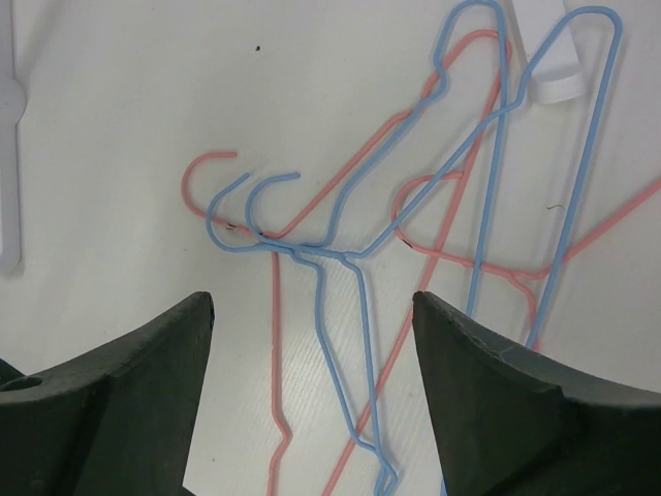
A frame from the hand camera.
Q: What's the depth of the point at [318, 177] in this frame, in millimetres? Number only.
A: 348
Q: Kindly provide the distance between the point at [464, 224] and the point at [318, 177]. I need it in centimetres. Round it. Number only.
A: 11
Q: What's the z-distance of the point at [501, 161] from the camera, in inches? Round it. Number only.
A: 12
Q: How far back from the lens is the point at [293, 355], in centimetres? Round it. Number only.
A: 34
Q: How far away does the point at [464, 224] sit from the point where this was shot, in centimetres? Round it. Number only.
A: 31
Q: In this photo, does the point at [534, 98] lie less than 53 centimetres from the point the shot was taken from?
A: Yes
